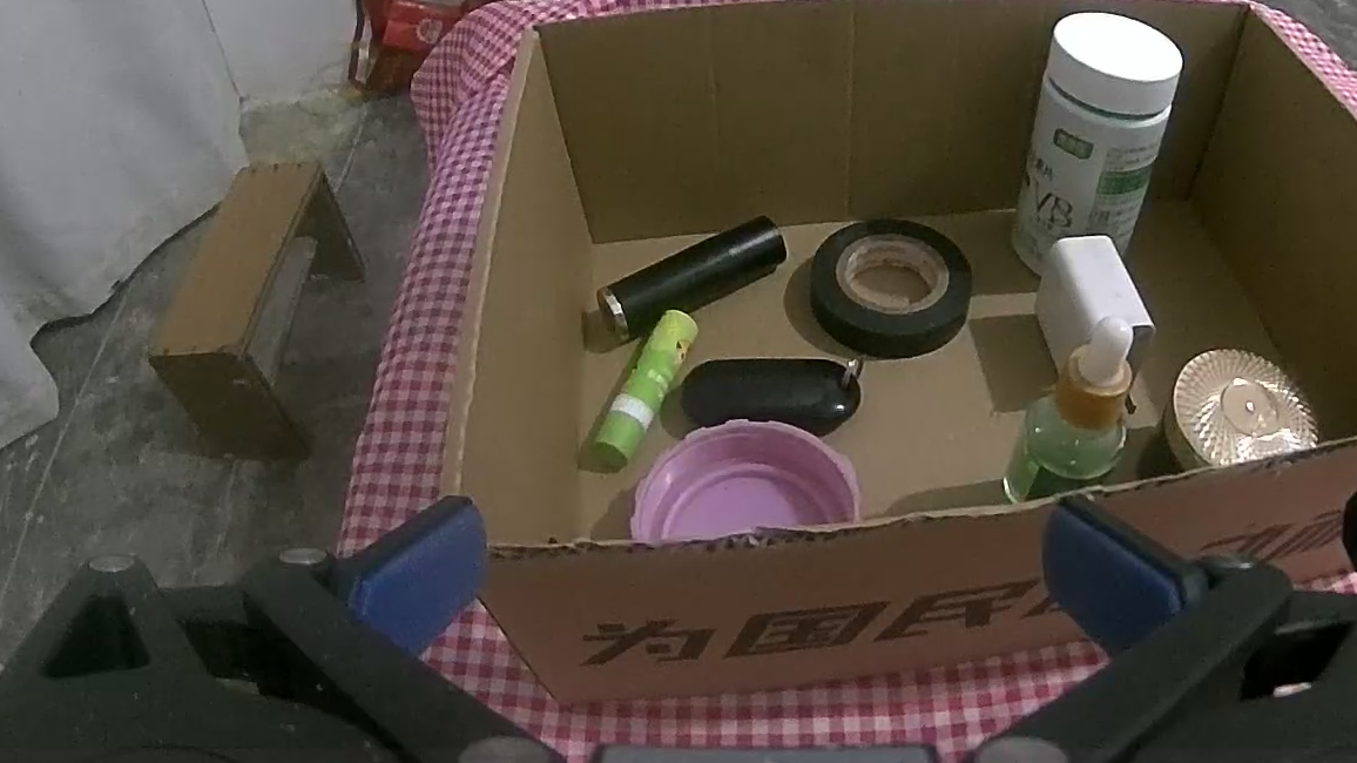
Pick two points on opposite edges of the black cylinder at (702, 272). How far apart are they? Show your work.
True size ~ 8.2 cm
Edge pixels: (606, 318), (781, 235)
Size in pixels = sqrt((781 - 606)**2 + (318 - 235)**2) = 194 px
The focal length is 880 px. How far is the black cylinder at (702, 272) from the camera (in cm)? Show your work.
Distance from the camera = focal length * true size / size in pixels = 880 * 8.2 / 194 = 37.2 cm
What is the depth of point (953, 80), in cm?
35.7
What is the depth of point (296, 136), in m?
1.316
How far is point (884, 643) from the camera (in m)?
0.230
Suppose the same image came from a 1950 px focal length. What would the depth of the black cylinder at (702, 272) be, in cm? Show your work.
Distance from the camera = focal length * true size / size in pixels = 1950 * 8.2 / 194 = 82.4 cm
